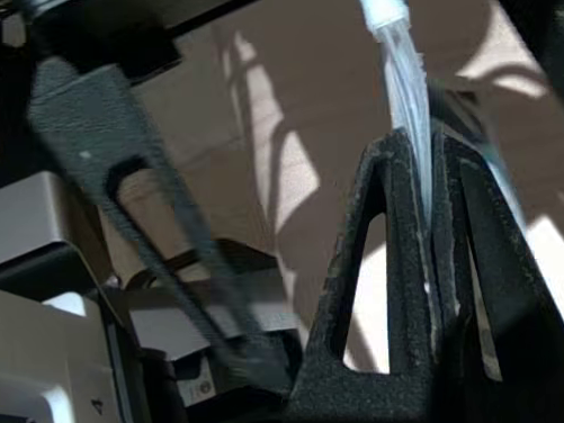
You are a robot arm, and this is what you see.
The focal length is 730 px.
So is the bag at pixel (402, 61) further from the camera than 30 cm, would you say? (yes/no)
no
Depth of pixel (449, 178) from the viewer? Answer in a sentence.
It's roughly 11.1 cm from the lens.
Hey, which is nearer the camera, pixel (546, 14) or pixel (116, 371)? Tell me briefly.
Pixel (546, 14), by the look of it.
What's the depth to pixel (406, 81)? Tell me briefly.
Roughly 12.0 cm from the viewpoint.
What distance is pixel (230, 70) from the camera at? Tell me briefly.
About 36.9 cm.
